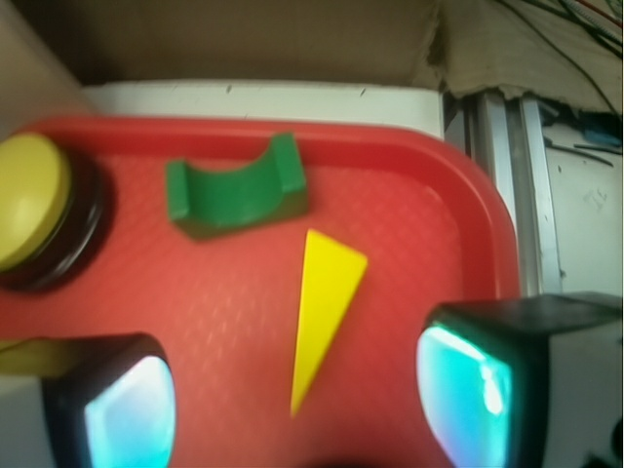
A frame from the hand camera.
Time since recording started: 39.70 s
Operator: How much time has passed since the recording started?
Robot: 39.70 seconds have passed since the recording started.
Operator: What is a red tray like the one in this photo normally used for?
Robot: It is normally used for holding or carrying things.
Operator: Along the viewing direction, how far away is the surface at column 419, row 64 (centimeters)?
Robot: 18.5
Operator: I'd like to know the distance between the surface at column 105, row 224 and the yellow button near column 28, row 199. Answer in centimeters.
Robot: 3.9
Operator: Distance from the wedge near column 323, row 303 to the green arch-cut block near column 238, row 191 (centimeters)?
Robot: 7.1
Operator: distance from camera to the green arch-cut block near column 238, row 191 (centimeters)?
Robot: 15.8
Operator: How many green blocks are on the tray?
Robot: One green block
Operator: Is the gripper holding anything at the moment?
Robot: No, the gripper is open and there is nothing between its fingers.
